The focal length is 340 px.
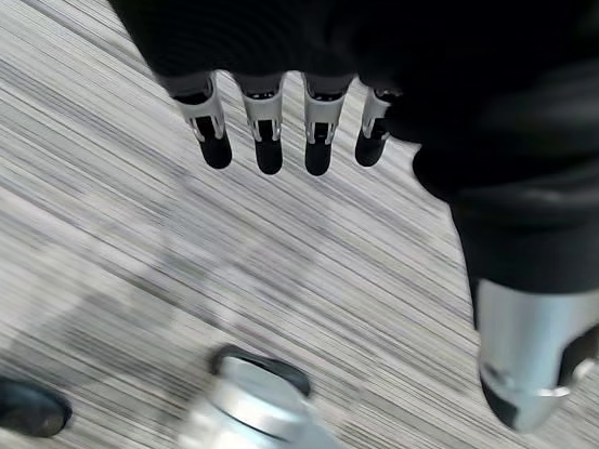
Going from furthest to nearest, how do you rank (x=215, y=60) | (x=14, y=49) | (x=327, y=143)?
1. (x=14, y=49)
2. (x=327, y=143)
3. (x=215, y=60)

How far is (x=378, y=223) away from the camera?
0.620 m

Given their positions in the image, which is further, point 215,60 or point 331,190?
point 331,190

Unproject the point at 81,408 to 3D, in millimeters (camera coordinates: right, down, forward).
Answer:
(-337, 286, 526)

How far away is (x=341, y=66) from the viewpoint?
6.7cm

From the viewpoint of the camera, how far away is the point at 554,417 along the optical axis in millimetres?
650

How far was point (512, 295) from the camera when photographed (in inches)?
2.27

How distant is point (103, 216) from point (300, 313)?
0.353 metres

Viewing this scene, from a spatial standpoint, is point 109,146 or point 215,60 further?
point 109,146

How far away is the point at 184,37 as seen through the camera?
0.063 m

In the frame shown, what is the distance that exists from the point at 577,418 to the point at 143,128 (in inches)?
39.55

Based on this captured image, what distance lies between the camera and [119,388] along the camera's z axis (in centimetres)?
53.6

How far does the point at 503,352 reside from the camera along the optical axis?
66 mm

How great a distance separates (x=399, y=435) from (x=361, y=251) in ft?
1.141

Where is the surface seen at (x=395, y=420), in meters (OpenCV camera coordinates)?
(0.177, 0.361, 0.598)

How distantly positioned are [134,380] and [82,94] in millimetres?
457

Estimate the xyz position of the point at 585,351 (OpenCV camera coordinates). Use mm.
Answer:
(56, 25, 62)

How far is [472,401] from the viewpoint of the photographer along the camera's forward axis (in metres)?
0.624

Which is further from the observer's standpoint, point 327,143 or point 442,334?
point 442,334

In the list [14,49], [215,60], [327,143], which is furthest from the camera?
[14,49]

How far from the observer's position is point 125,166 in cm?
56.2

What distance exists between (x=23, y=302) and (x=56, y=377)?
12.4cm

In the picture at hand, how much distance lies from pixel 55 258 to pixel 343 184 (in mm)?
476
